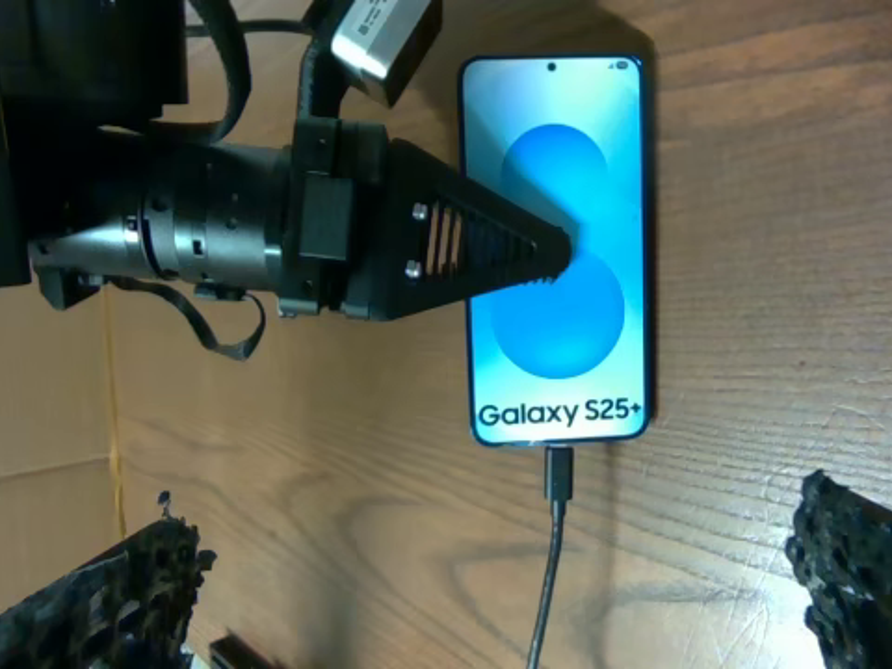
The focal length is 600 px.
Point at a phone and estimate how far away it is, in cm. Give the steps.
Location: (552, 110)
Edges: (553, 57), (565, 442)
Size in pixels = sqrt((565 - 553)^2 + (442 - 57)^2) = 385 px
Actual size ≈ 15.8 cm
Distance = focal length * actual size / size in pixels = 600 * 15.8 / 385 = 24.6 cm
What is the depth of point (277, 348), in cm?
49.5
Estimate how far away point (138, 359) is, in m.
0.762
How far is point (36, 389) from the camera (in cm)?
79.4
